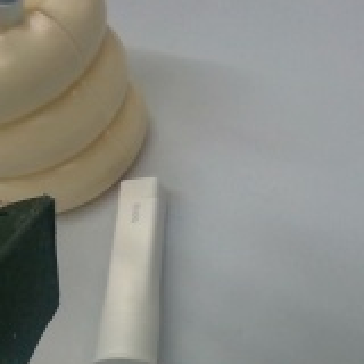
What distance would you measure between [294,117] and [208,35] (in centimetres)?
9.4

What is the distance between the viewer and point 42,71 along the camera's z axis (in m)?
0.191

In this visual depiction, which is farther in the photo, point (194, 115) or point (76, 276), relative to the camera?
point (194, 115)

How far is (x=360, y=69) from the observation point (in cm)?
26.9

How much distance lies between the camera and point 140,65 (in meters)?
0.316

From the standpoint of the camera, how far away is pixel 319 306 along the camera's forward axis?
0.196 meters

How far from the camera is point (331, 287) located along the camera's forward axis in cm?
19.9

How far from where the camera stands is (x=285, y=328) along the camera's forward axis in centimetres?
19.4

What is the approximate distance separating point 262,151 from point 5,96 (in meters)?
0.125

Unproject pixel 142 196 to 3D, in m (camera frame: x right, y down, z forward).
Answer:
(-0.018, 0.007, 0.225)

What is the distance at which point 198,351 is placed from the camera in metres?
0.196

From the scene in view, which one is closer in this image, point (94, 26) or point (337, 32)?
point (94, 26)

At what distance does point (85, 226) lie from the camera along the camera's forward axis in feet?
0.814

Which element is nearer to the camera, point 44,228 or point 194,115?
point 44,228

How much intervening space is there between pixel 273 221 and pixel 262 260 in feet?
0.067

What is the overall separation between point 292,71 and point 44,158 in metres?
0.147

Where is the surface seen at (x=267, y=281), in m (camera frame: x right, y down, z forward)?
(0.036, 0.042, 0.208)
